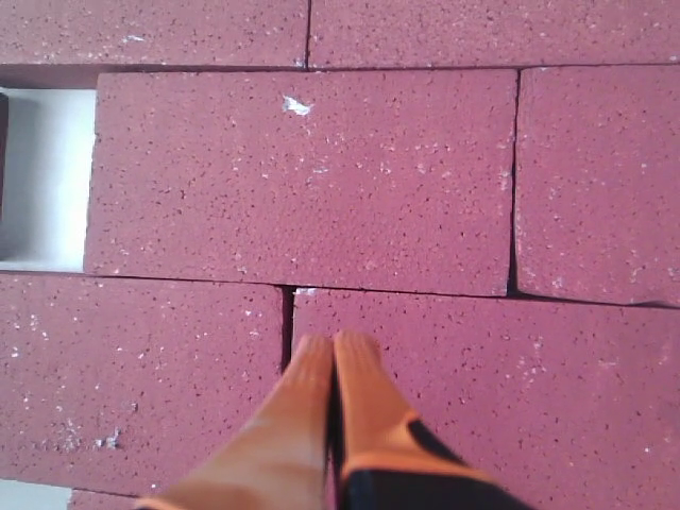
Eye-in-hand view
measured depth of the point at x=226, y=337:
291 mm
depth of the point at x=678, y=118:
256 mm
depth of the point at x=276, y=122:
292 mm
line length the point at x=75, y=83 to the point at x=53, y=342:
162 mm
camera depth of the point at x=555, y=132:
266 mm
the point at x=75, y=83 depth (from camera):
336 mm
depth to the point at x=180, y=95:
303 mm
